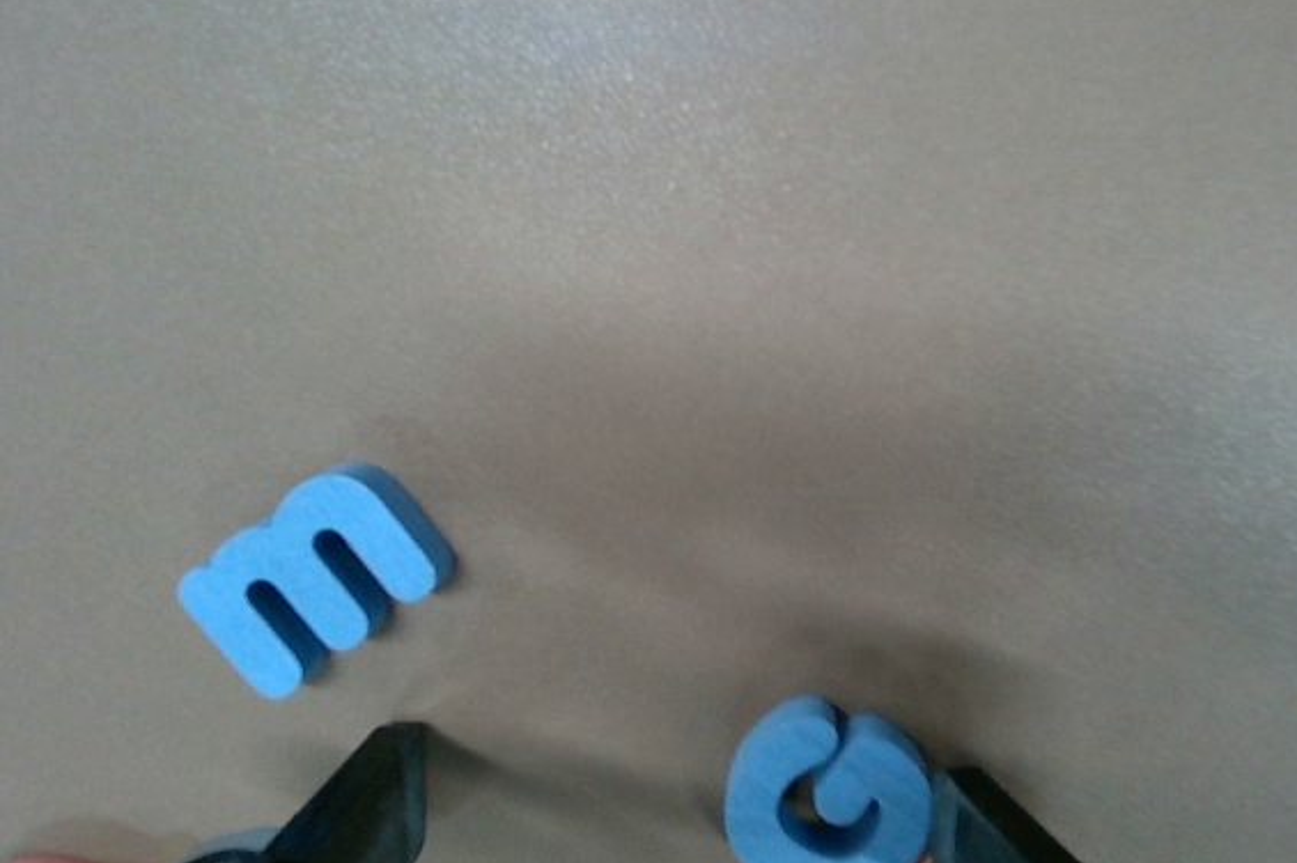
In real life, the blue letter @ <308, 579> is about 0.038m long.
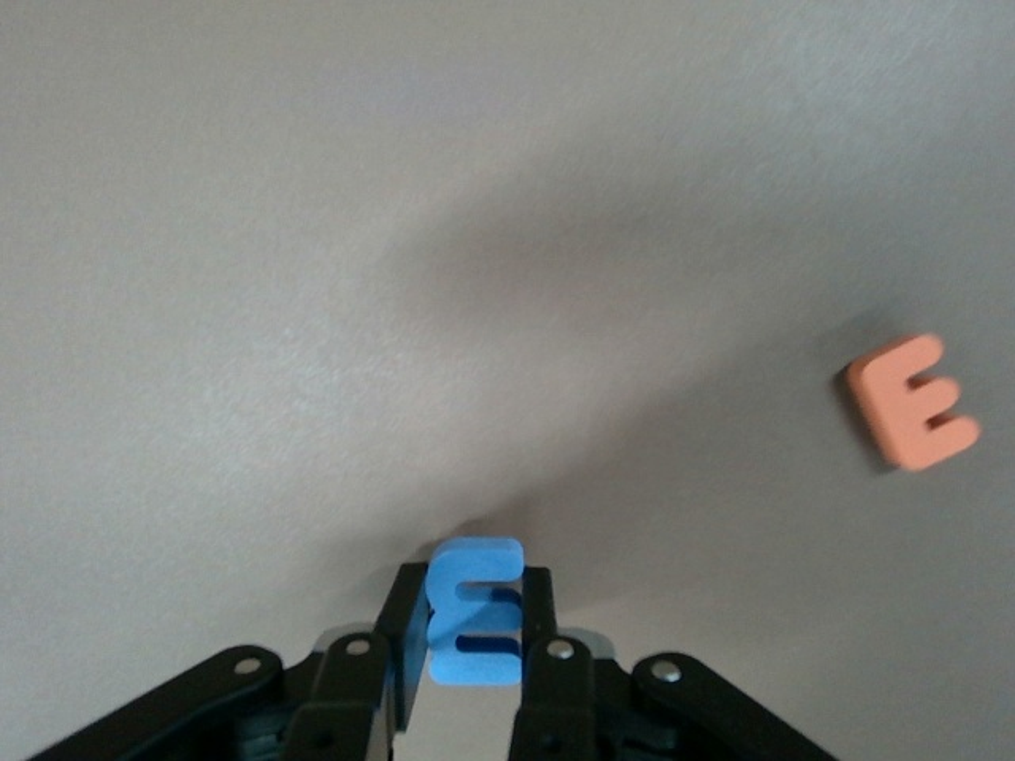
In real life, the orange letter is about 0.033m long.
